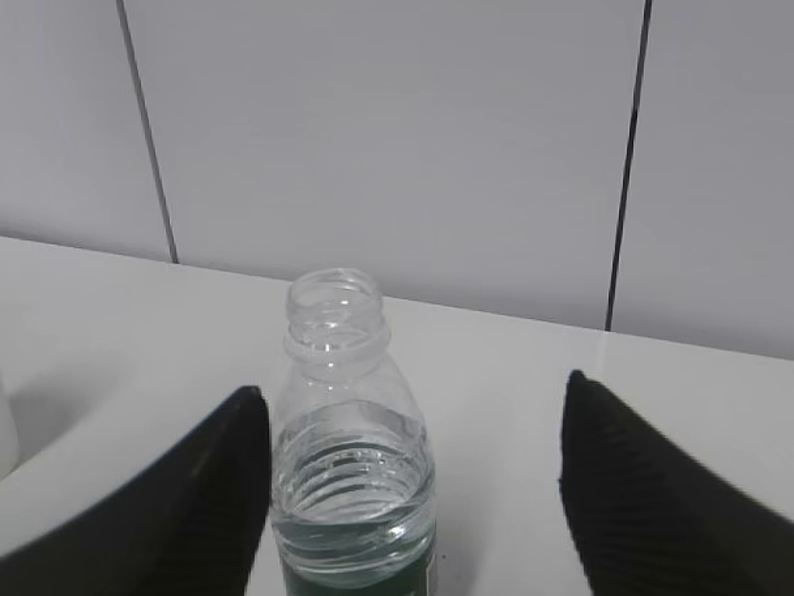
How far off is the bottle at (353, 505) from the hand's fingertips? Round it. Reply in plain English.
About 11 cm.

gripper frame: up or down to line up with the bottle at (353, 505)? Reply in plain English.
Shift down.

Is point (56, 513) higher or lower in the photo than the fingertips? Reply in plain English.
Point (56, 513) is lower in the photo.

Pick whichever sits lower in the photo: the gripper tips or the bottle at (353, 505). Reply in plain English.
The bottle at (353, 505) is lower in the photo.

